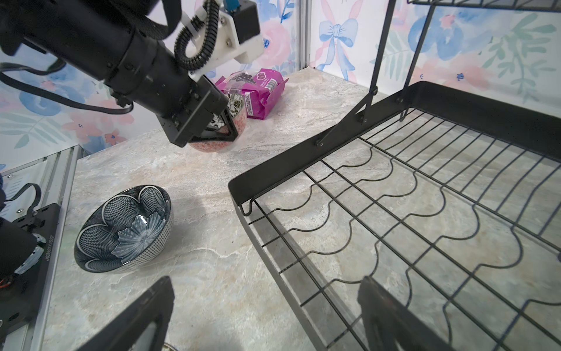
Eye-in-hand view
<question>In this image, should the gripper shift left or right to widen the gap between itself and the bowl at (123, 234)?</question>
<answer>Right</answer>
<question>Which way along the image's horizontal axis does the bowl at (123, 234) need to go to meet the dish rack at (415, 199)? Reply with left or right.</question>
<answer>Right</answer>
